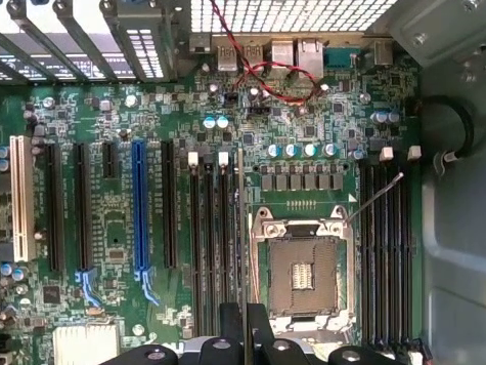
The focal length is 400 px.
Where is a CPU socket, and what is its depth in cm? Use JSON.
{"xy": [298, 272], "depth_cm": 29.5}
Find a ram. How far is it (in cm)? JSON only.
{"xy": [241, 239], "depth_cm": 28.9}
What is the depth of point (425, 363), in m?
0.289
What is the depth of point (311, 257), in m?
0.295
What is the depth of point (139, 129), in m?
0.291
